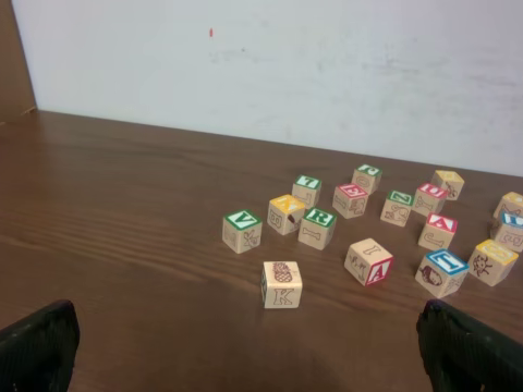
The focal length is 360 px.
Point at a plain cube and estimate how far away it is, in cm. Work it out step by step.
Position in the image: (280, 283)
Opposite edges: (281, 261), (281, 308)
Size in the image = 308 - 261 = 47 px
True size ≈ 4.0 cm
Distance = focal length × true size / size in the image = 360 × 4.0 / 47 = 30.6 cm
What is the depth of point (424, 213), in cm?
44.9
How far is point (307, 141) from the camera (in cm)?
61.4
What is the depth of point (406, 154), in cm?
59.2
